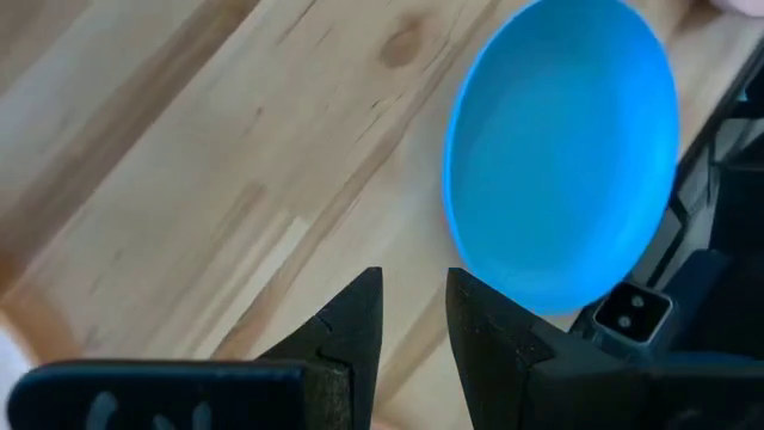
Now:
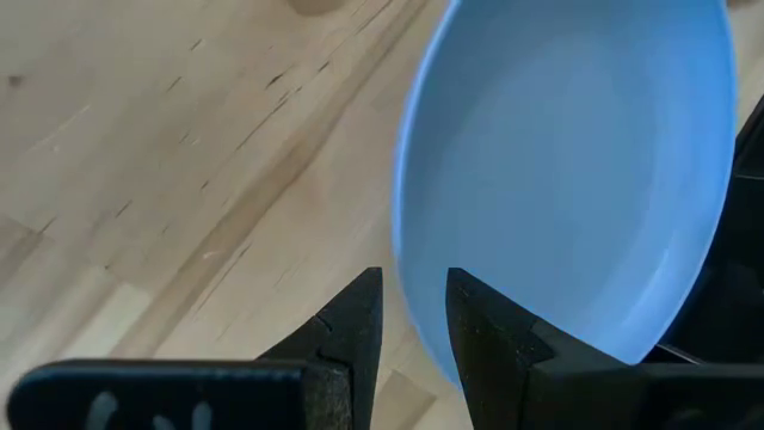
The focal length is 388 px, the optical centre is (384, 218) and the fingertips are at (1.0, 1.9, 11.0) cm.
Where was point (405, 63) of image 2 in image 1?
[446, 92]
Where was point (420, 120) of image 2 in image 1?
[457, 126]
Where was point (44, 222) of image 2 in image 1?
[265, 182]
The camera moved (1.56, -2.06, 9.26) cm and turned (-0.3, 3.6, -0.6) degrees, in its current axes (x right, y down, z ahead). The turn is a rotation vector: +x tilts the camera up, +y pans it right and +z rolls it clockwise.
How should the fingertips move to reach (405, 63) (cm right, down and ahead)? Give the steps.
In image 1: (446, 92)
Lens distortion: small
With the camera's turn undone = (446, 92) rotated by (0.3, -3.6, 0.6) degrees = (423, 91)
Parallax in y = 91 − 63 = 28 px
Pixels from centre = 91 − 218 = -127 px
Depth = (focal length × move down − pixels from centre × move ahead) ÷ parallax = (388 × (-2.06) − (-127) × 9.26) ÷ 28 = (-799.28 − (-1176.02)) ÷ 28 = 376.74 ÷ 28 = 13.5 cm
Right of the camera = (x − centre x) × depth ÷ focal length = (405 − 384) × 13.5 ÷ 388 = 0.7 cm
Down from the camera = (y − centre y) × depth ÷ focal length = (63 − 218) × 13.5 ÷ 388 = -5.4 cm
From the fingertips = (right, down, depth) − fingertips = (0.7, -5.4, 13.5) − (1.0, 1.9, 11.0) = (-0.3, -7.3, 2.5) cm
Between the fingers? no
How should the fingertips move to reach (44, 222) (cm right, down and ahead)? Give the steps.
In image 1: (265, 182)
Lens distortion: small
With the camera's turn undone = (265, 182) rotated by (0.3, -3.6, 0.6) degrees = (238, 178)
Parallax in x = 238 − 44 = 194 px
Pixels from centre = 238 − 384 = -146 px
Depth = (focal length × move right − pixels from centre × move ahead) ÷ parallax = (388 × 1.56 − (-146) × 9.26) ÷ 194 = (605.28 − (-1351.96)) ÷ 194 = 1957.24 ÷ 194 = 10.1 cm
Right of the camera = (x − centre x) × depth ÷ focal length = (44 − 384) × 10.1 ÷ 388 = -8.9 cm
Down from the camera = (y − centre y) × depth ÷ focal length = (222 − 218) × 10.1 ÷ 388 = 0.1 cm
From the fingertips = (right, down, depth) − fingertips = (-8.9, 0.1, 10.1) − (1.0, 1.9, 11.0) = (-9.9, -1.8, -0.9) cm
Between the fingers? no
